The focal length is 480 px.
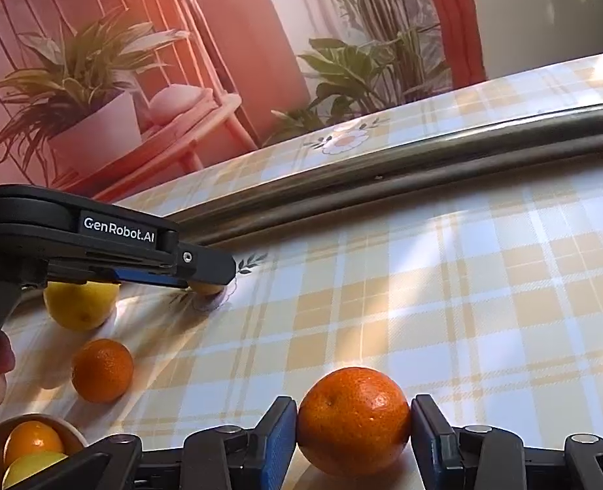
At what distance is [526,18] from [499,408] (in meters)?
1.290

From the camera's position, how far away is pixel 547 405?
0.151 metres

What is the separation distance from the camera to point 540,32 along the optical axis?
113.6 cm

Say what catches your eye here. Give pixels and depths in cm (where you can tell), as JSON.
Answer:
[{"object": "yellow citrus", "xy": [79, 304], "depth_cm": 29.2}, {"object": "bowl", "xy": [74, 430]}, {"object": "orange", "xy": [355, 420], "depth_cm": 12.2}, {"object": "small mandarin", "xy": [103, 371], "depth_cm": 24.0}]

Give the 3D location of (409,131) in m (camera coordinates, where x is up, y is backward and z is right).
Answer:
(0.086, -0.354, 0.079)

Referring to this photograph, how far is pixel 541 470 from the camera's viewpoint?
7.5 centimetres

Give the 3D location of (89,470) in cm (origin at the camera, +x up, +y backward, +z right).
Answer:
(-4.0, -7.7, -4.0)

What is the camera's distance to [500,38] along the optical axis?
3.799 feet

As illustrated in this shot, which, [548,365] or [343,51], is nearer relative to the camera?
[548,365]

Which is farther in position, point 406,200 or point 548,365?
point 406,200

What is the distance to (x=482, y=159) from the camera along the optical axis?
0.256m

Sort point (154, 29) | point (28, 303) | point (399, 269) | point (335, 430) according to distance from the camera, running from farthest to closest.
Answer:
point (154, 29), point (28, 303), point (399, 269), point (335, 430)

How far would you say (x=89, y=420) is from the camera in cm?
24.9

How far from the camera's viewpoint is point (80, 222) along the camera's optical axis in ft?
0.532

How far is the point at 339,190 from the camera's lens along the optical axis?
0.286 meters

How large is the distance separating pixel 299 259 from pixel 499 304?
0.122 meters

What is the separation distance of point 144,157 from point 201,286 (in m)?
0.515

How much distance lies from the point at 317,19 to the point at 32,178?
0.514 meters
